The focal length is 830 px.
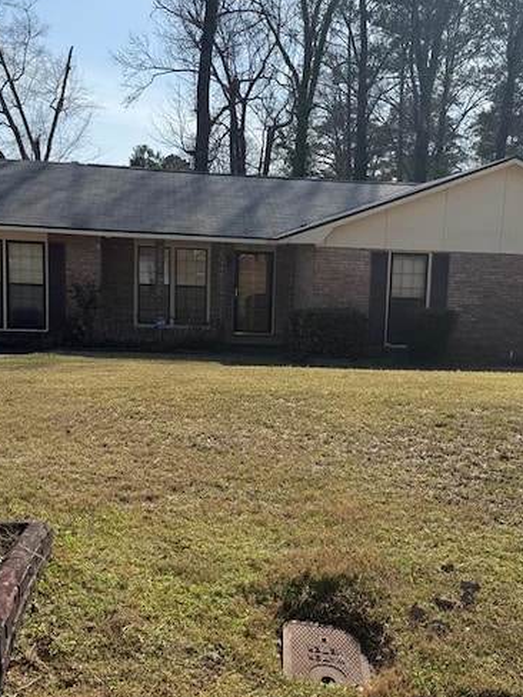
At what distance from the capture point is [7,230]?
1710cm

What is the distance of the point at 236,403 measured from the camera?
7515 mm

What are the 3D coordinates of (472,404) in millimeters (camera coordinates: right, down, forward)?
(1938, 521, 7522)

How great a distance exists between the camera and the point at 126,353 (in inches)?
628

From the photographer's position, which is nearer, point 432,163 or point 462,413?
point 462,413

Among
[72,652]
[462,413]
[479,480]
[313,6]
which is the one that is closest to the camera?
[72,652]

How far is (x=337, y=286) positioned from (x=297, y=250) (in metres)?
1.70

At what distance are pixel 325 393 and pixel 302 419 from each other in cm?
117

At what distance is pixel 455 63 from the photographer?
35287 millimetres

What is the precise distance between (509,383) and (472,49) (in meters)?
29.3

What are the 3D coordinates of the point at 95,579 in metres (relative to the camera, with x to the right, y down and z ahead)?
(-0.79, 1.10, 3.92)

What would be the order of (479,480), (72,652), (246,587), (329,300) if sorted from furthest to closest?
(329,300) → (479,480) → (246,587) → (72,652)

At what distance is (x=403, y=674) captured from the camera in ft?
10.8

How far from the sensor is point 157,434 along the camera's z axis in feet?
21.1

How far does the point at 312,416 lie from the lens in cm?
708

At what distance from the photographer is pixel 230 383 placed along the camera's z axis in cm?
889

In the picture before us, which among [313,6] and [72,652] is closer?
[72,652]

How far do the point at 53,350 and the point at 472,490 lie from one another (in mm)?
12328

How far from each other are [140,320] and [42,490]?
43.1ft

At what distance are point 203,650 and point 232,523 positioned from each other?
133 cm

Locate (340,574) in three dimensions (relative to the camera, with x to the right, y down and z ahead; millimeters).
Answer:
(391, 1116, 4016)

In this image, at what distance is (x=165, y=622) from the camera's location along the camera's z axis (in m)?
3.60
